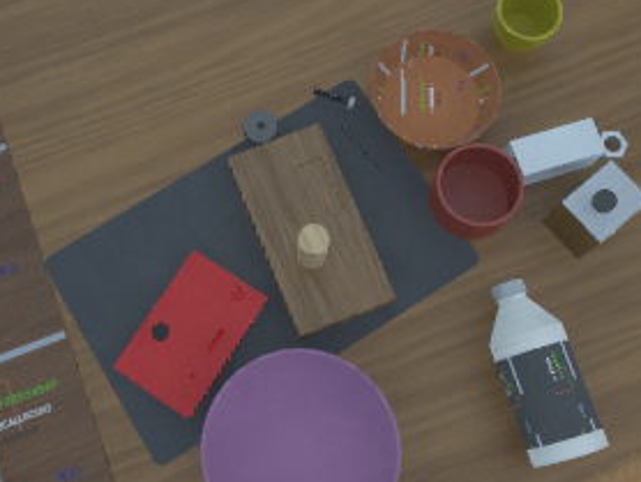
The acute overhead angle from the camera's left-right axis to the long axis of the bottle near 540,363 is 73°.
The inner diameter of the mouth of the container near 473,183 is 7.3 centimetres.
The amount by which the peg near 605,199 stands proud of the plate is 0.8 centimetres.
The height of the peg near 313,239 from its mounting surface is 6.2 centimetres.
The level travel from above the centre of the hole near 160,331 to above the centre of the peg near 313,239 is 15.9 centimetres.
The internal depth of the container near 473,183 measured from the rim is 4.8 centimetres.
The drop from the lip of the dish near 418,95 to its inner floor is 3.4 centimetres.
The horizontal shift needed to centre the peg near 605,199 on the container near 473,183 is 10.8 centimetres.
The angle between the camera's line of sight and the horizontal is 77°.
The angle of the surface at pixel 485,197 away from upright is 90°.
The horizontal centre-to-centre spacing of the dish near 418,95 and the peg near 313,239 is 20.4 centimetres.
